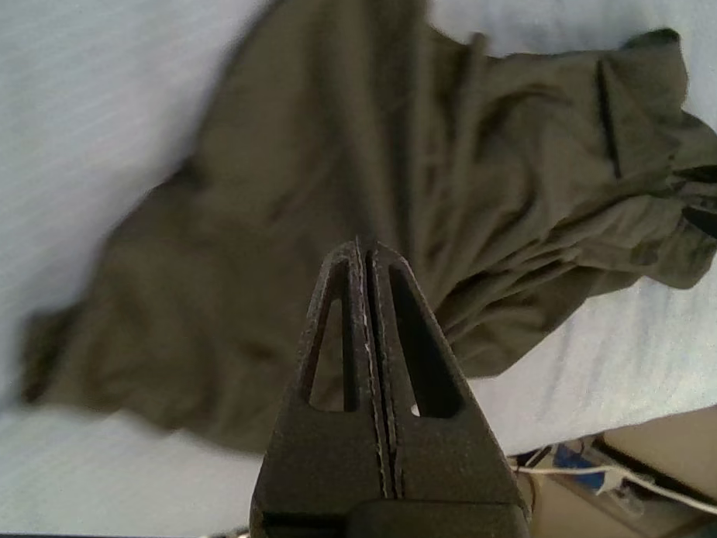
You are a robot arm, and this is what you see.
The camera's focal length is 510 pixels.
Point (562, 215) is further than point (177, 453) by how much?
Something like 0.069m.
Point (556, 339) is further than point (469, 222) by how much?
Something like 0.122m.
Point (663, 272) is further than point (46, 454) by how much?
Something like 0.230m.
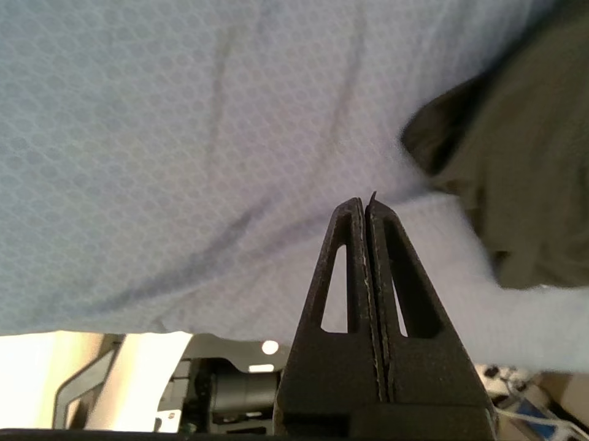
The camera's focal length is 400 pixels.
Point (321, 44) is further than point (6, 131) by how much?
Something like 0.035m.
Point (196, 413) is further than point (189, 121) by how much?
Something like 0.525m.
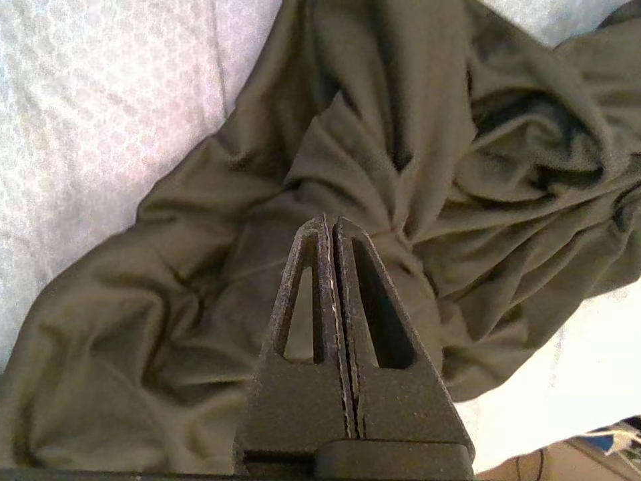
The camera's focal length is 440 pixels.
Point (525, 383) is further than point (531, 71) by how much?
Something like 0.145m.
